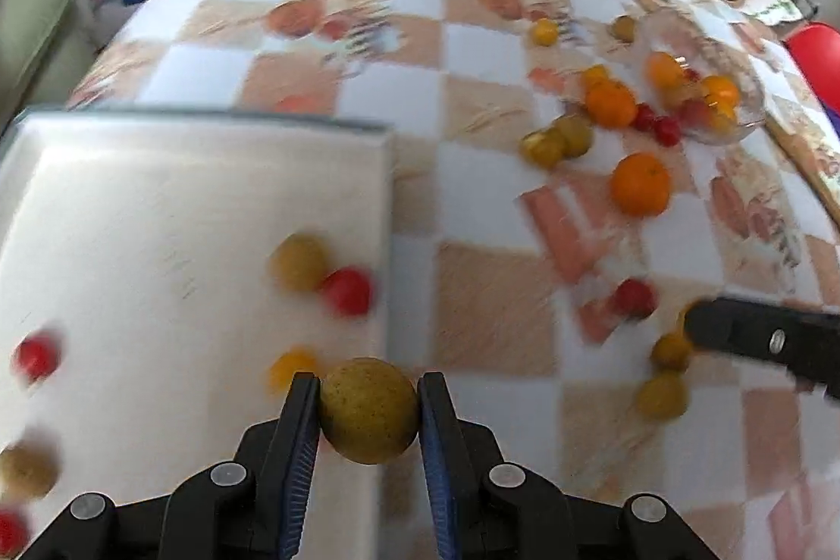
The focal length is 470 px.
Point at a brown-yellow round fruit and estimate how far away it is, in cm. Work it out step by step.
Position in the image: (299, 263)
Opposite edges: (269, 262), (330, 262)
Span in the image = 330 - 269 = 61 px
Physical span ~ 2.6 cm
Distance = focal length * physical span / span in the image = 470 * 2.6 / 61 = 20.0 cm
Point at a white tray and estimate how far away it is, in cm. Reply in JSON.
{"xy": [130, 232], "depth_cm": 21.1}
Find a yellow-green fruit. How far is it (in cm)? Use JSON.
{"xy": [366, 403], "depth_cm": 10.8}
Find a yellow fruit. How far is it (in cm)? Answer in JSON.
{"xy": [661, 396], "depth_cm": 18.2}
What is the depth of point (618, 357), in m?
0.208
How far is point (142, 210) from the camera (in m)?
0.217
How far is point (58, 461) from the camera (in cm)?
15.9
